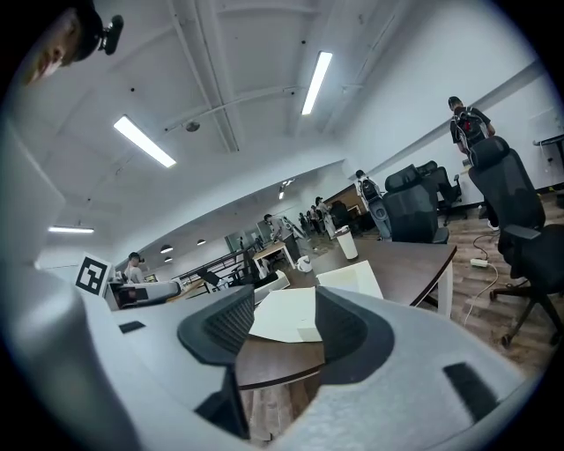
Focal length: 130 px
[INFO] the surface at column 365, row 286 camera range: 14 in
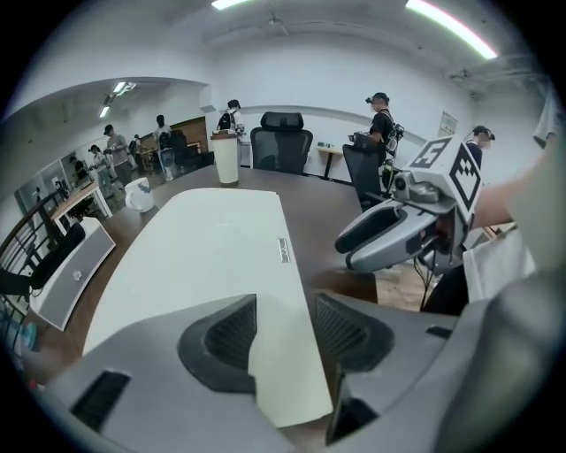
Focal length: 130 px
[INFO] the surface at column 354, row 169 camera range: 39 in
